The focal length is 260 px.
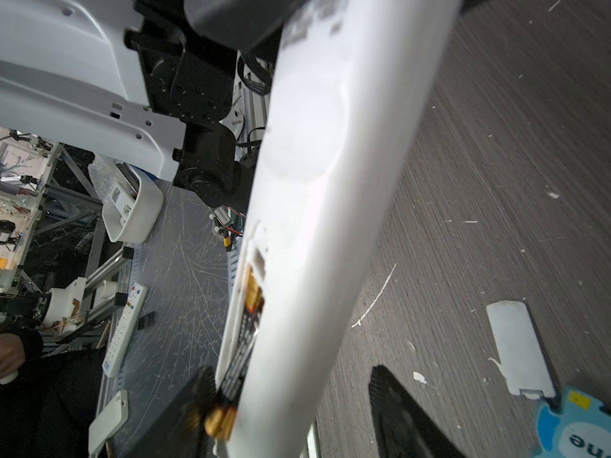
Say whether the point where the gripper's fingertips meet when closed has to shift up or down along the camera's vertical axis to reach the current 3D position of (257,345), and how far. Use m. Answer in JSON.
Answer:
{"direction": "up", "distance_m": 0.023}

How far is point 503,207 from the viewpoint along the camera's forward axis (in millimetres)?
230

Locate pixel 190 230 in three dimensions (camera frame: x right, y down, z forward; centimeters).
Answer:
(-23.9, 0.3, 52.0)

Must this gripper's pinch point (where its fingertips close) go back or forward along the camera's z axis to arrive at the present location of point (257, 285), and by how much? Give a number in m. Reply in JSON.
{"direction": "back", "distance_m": 0.019}

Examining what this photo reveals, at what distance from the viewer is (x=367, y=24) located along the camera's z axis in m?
0.042

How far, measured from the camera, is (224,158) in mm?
316

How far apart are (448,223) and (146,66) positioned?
283 mm

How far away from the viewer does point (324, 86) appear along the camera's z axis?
5.0 cm

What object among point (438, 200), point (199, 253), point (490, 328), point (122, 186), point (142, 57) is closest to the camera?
point (142, 57)

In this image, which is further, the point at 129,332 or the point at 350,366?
the point at 129,332

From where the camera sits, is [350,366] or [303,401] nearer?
[303,401]

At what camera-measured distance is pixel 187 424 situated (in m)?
0.066

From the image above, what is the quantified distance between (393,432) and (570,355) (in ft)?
0.634

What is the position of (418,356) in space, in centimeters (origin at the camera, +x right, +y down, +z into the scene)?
(10.1, 10.8, 23.5)

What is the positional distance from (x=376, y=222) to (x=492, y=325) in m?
0.218

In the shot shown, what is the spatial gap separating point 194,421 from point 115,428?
1.969ft

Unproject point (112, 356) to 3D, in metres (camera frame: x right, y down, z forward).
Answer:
(-0.414, 0.256, 0.528)

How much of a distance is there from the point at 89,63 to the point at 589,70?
394 mm

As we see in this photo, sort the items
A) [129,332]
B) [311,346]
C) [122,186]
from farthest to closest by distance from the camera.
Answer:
[122,186], [129,332], [311,346]

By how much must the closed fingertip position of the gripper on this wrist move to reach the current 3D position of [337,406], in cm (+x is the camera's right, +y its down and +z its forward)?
(3.7, 11.9, 16.9)

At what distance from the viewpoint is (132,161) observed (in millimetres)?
277

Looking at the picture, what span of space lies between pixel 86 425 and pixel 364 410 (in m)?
0.833

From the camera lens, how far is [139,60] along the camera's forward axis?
0.177 meters

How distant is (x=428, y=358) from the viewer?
23.0cm

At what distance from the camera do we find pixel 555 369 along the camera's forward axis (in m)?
0.187

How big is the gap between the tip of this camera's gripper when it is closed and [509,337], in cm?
19.3

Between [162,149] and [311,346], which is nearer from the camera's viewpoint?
[311,346]
